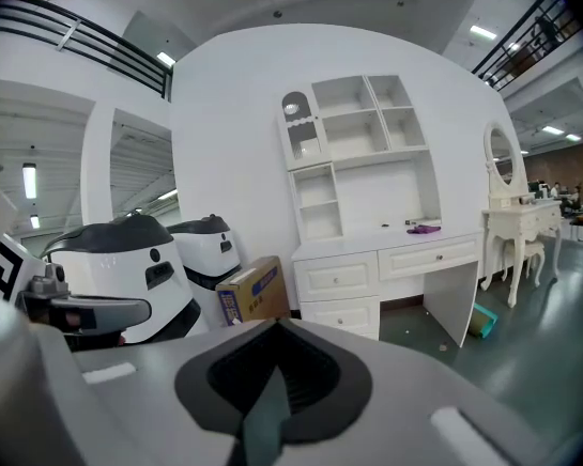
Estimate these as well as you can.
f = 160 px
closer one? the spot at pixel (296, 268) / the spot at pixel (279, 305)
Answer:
The spot at pixel (296, 268).
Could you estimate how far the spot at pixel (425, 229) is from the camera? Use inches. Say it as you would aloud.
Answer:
Twenty-eight inches.
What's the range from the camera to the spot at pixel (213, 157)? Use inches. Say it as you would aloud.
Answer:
Fifty-five inches.
